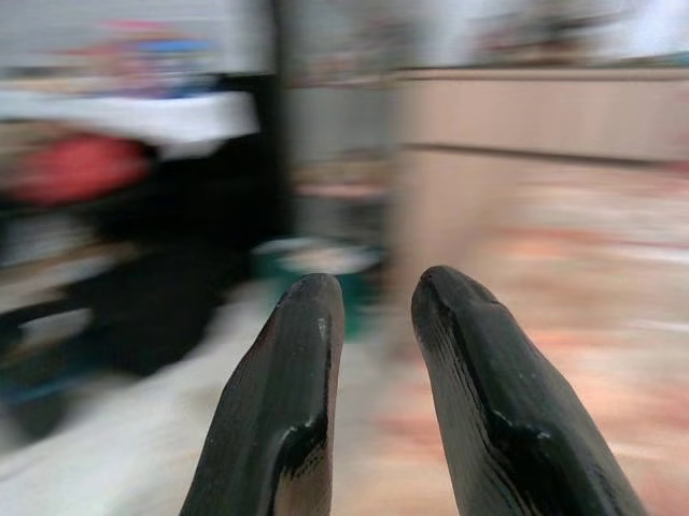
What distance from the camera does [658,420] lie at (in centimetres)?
25.3

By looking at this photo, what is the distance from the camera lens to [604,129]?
2.907 ft

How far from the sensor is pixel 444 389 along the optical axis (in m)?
0.08

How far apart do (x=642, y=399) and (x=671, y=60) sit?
0.95 meters

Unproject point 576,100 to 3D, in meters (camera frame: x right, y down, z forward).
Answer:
(0.470, -0.319, 0.889)

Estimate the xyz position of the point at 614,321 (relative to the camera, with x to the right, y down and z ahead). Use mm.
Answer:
(215, 53, 350)

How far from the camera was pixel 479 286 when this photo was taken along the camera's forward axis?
0.281ft

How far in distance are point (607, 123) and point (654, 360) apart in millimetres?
740

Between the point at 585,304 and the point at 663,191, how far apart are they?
595 mm

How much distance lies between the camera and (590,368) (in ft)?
0.97

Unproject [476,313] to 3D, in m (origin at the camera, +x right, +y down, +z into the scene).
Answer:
(0.022, 0.010, 0.073)

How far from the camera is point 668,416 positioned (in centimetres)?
25.7

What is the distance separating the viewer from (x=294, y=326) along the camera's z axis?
7.2 centimetres

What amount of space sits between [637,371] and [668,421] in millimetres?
47

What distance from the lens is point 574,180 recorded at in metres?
0.79

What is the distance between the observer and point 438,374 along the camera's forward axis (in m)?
0.08

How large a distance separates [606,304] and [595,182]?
0.51 m
